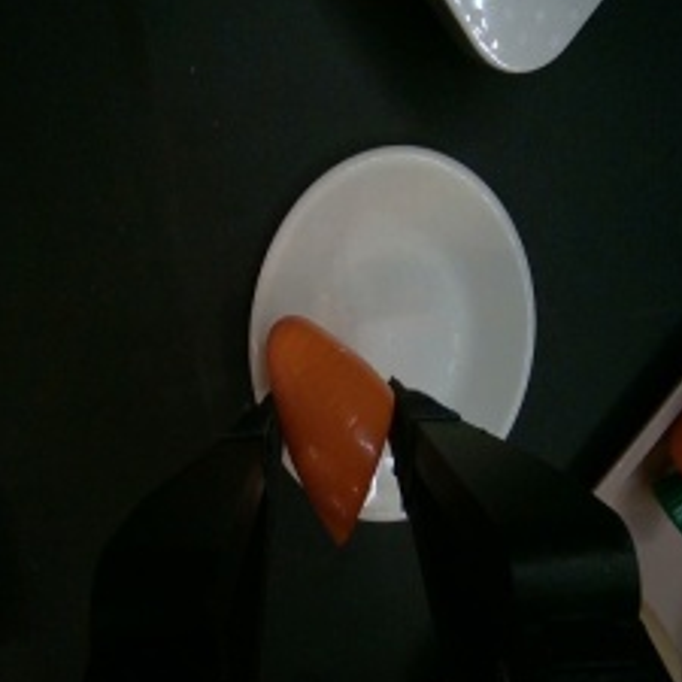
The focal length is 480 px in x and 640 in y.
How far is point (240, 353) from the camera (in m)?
0.180
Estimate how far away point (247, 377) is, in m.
0.181
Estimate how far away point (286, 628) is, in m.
0.201
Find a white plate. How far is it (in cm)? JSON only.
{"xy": [404, 256], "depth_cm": 17.3}
